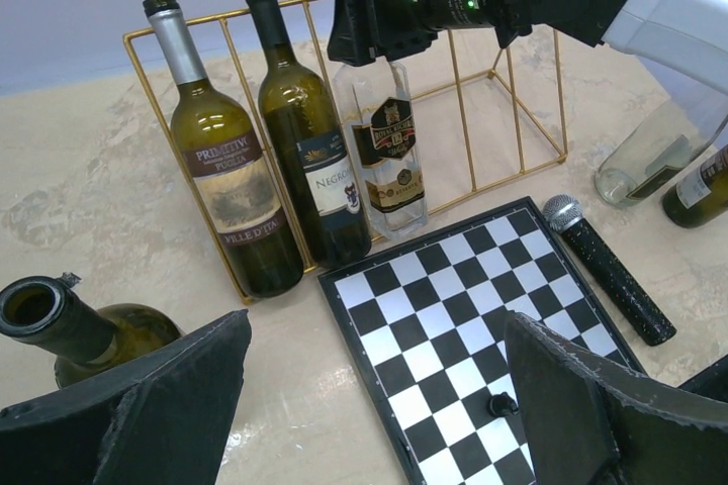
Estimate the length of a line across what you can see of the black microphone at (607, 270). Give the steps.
Physical size: about 22.8 cm
Endpoints: (552, 198), (662, 341)
Apparent size = sqrt((662 - 552)^2 + (341 - 198)^2) = 180 px
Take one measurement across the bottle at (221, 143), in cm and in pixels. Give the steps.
Physical size: about 6.8 cm
Endpoints: (184, 160), (253, 129)
Apparent size = sqrt((253 - 184)^2 + (160 - 129)^2) = 76 px
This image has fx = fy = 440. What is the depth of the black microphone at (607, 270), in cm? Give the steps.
Distance from the camera = focal length * physical size / apparent size = 440 * 22.8 / 180 = 55.7 cm
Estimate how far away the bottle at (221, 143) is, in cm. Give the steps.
Distance from the camera = focal length * physical size / apparent size = 440 * 6.8 / 76 = 39.4 cm
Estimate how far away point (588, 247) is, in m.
0.57
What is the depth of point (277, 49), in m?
0.41
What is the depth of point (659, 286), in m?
0.61
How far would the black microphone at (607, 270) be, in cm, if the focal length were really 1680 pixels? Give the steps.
Distance from the camera = focal length * physical size / apparent size = 1680 * 22.8 / 180 = 212.8 cm
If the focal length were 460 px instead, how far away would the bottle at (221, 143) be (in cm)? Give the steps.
Distance from the camera = focal length * physical size / apparent size = 460 * 6.8 / 76 = 41.2 cm
